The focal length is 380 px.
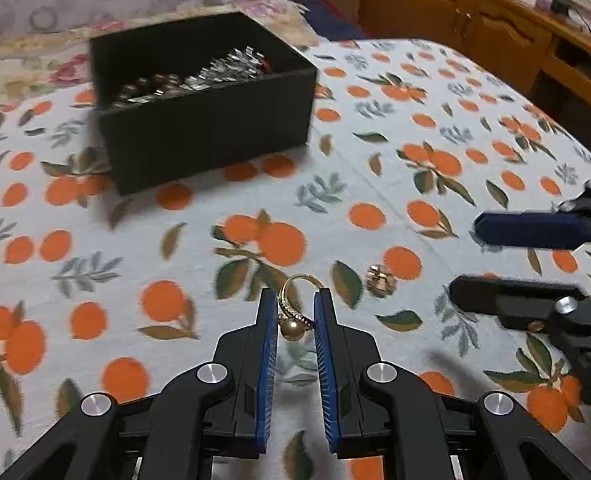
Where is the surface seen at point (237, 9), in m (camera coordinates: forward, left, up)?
(1.205, 0.217, 0.848)

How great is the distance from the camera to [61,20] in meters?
1.424

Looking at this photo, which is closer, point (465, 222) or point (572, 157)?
point (465, 222)

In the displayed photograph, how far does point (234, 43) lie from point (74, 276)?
224mm

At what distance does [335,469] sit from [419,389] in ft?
0.252

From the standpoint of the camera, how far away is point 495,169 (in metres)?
0.257

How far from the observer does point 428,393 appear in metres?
0.074

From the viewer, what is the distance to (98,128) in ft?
0.800

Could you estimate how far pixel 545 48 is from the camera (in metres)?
0.979

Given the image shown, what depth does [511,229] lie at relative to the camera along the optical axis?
0.159m

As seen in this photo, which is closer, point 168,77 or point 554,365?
point 554,365

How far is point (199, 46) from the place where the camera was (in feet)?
0.893

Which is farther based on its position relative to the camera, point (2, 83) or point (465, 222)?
point (2, 83)

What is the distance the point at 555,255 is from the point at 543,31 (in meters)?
1.249

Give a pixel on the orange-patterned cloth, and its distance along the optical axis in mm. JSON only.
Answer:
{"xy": [51, 280], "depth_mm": 163}

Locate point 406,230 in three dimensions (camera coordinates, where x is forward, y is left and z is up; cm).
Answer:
(20.8, -6.3, 0.5)

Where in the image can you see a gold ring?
[291, 315]

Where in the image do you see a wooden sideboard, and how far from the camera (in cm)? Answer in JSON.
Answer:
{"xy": [482, 16], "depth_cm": 114.8}

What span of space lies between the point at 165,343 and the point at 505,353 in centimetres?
16.1

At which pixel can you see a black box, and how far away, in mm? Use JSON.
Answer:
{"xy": [205, 108], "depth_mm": 188}

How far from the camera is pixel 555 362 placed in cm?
15.9
